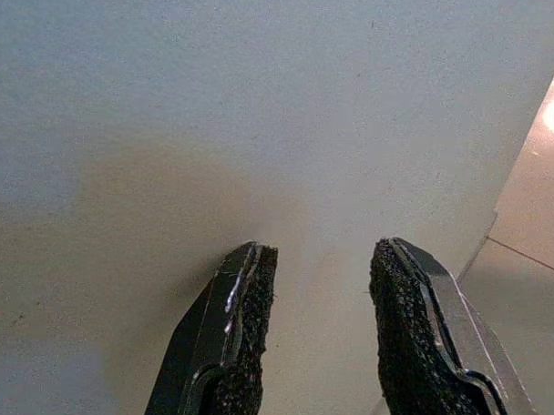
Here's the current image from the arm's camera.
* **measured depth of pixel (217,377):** 2.6 inches
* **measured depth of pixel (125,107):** 2.9 inches
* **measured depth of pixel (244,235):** 4.3 inches
